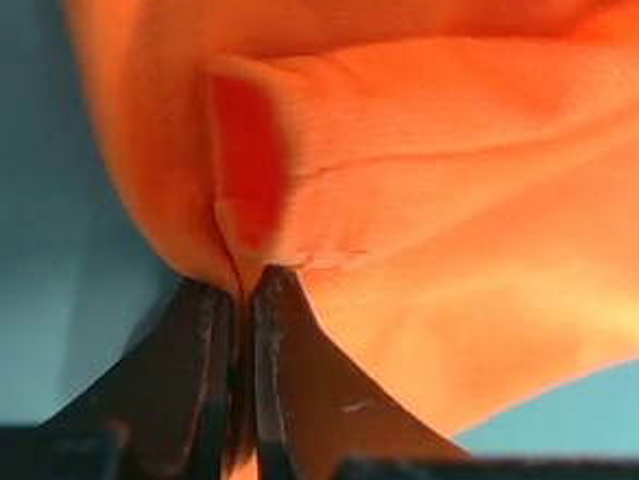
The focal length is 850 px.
Need depth of the spot at pixel 131,7 from the camera. [mm] Number only.
112
Depth of the spot at pixel 452,374 from the viewer? [mm] Number only.
189
So how far away from us is the spot at pixel 419,125 in this picture? [mm] Number only.
137
What's the z-distance of the spot at pixel 629,232 from the camera? [mm] Number only.
188
Report the depth value at the spot at pixel 332,387. [mm] Number only.
91
The spot at pixel 539,68 is how far from the camera? [mm] Number only.
146
